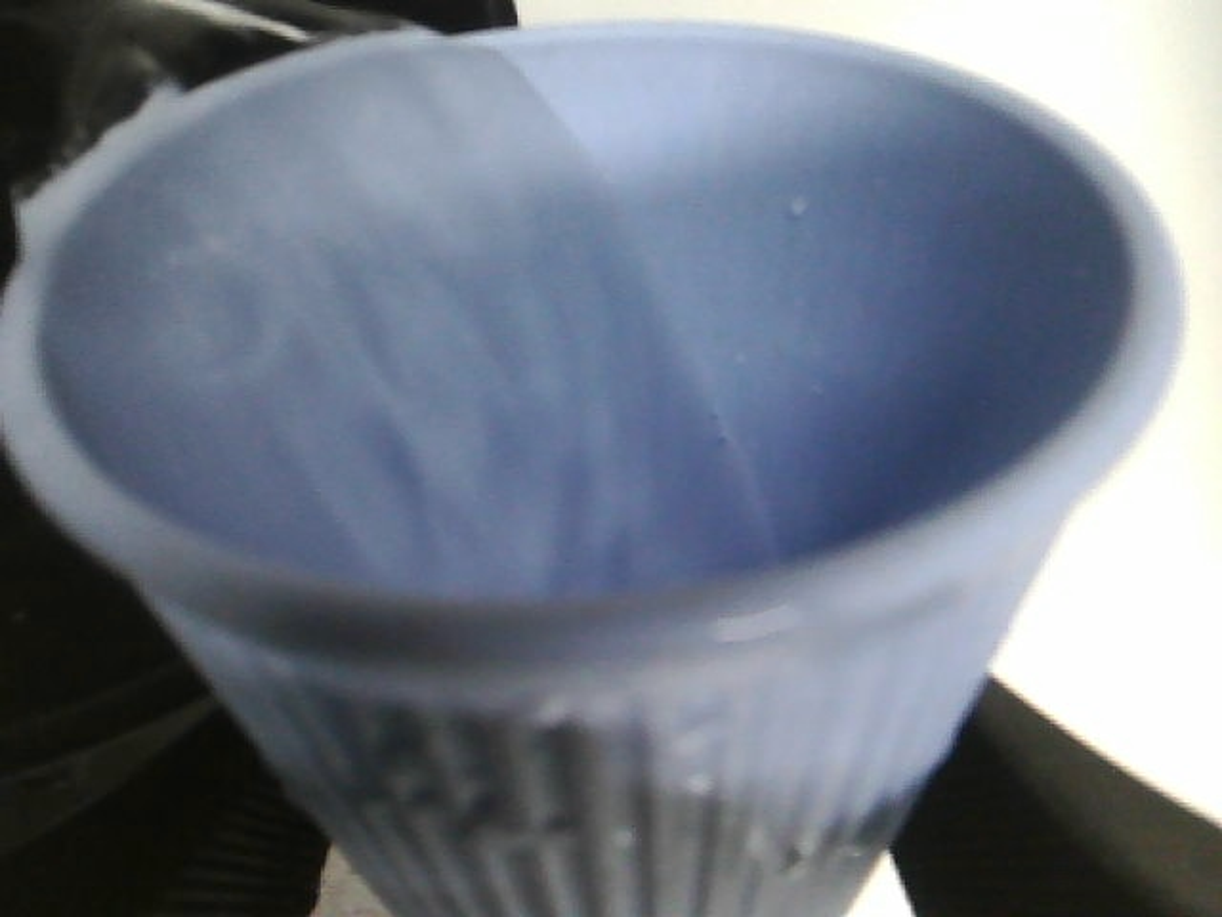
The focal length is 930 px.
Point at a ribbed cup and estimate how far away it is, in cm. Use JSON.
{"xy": [594, 440], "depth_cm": 12.8}
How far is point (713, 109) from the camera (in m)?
0.10
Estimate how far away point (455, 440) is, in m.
0.12
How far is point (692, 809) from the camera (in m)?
0.06
